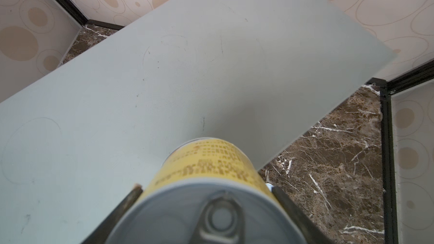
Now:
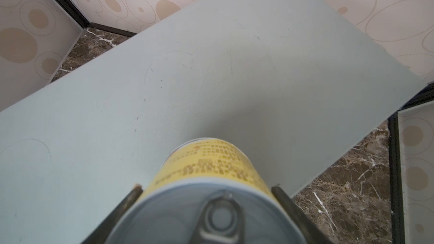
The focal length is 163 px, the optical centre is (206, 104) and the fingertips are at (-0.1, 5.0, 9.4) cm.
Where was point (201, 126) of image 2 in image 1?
[195, 102]
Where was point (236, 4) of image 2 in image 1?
out of view
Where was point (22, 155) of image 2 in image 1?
[36, 131]
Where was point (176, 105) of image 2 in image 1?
[172, 83]
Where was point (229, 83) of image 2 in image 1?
[220, 62]
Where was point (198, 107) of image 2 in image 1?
[192, 84]
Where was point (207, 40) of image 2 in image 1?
[198, 24]
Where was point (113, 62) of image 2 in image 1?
[113, 48]
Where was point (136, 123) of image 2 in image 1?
[136, 100]
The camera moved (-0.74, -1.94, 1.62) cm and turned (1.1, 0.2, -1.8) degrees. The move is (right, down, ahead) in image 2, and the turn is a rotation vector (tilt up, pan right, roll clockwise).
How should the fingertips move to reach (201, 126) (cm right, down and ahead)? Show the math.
Same point in image 1: (195, 102)
Lens distortion: small
Without the rotation = (195, 102) rotated by (-1.1, -0.2, 1.8) degrees = (194, 105)
Disparity in y = 105 - 126 = -21 px
Pixels from centre = 105 - 104 = 1 px
Depth = (focal length * move down - pixels from centre * move ahead) / disparity = (163 * (-1.94) - 1 * 1.62) / (-21) = (-316.22 - 1.62) / (-21) = -317.84 / (-21) = 15.1 cm
Right of the camera = (x - centre x) * depth / focal length = (201 - 206) * 15.1 / 163 = -0.5 cm
Down from the camera = (y - centre y) * depth / focal length = (126 - 104) * 15.1 / 163 = 2.0 cm
Offset = (right, down, depth) - fingertips = (-0.5, 2.0, 15.1) - (-0.1, 5.0, 9.4) = (-0.4, -3.0, 5.7) cm
Is that point where the fingertips would close? no
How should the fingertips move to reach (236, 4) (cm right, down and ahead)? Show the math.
Same point in image 1: out of view, so can't triangulate
Estimated depth ≈ 18.8 cm
Right of the camera ≈ 3.4 cm
Down from the camera ≈ -10.8 cm
Offset = (right, down, depth) - fingertips = (3.4, -10.8, 18.8) - (-0.1, 5.0, 9.4) = (3.5, -15.8, 9.4) cm
Is that point where the fingertips would close? no
